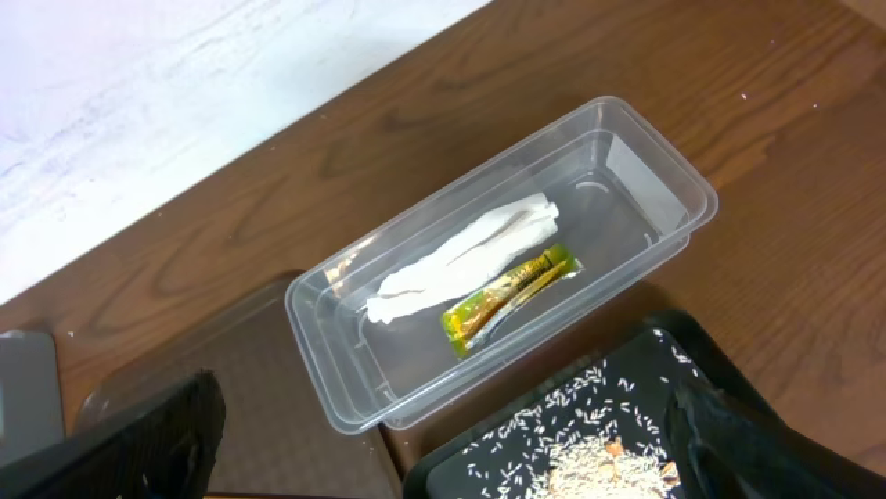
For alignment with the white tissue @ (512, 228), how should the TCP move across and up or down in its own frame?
Right by 66 mm / down by 84 mm
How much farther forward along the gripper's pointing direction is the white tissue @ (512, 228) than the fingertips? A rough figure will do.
312 mm
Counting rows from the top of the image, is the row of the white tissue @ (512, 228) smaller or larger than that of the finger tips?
Smaller
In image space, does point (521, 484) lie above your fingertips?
No
